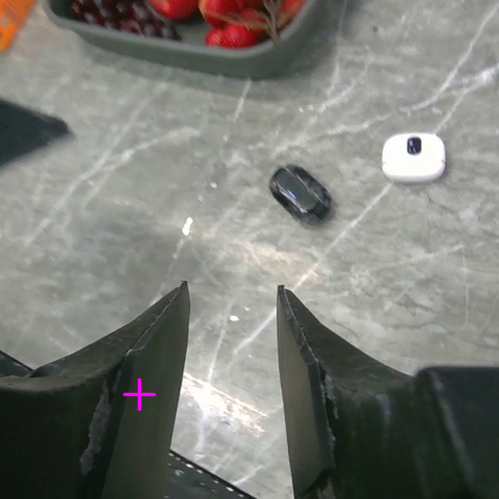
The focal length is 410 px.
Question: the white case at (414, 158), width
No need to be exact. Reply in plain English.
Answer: The white case at (414, 158) has a width of 2 inches.

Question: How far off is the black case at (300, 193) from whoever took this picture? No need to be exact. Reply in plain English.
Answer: The photo places the black case at (300, 193) at a depth of 15 inches.

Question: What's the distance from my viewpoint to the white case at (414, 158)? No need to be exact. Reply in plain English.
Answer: The z-distance from the camera to the white case at (414, 158) is 14 inches.

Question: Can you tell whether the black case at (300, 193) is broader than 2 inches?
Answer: no

